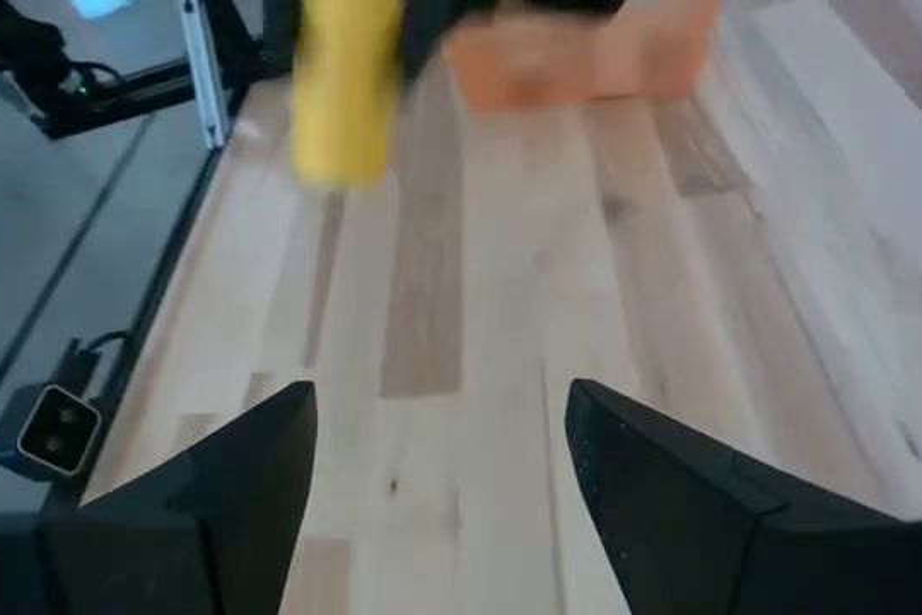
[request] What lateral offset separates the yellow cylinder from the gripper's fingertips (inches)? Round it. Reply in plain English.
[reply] About 1 in to the left.
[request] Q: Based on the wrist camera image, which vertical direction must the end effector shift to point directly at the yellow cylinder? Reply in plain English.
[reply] It's up.
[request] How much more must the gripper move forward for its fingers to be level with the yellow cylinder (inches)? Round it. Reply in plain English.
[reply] It's 3 in.
